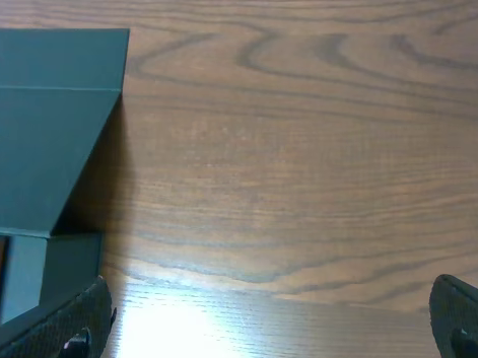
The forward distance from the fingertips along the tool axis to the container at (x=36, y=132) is 276 mm.
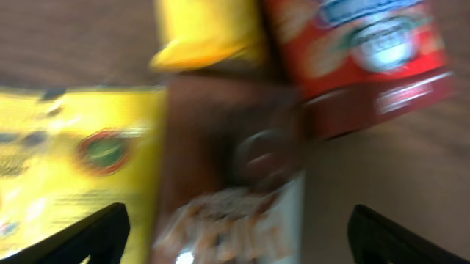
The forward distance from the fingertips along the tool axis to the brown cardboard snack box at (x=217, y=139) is 36 mm.
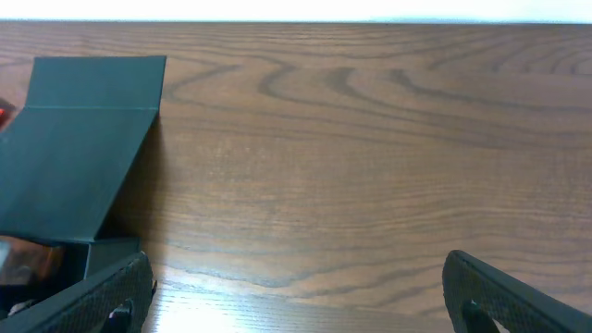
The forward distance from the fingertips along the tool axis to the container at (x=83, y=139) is 283 mm.
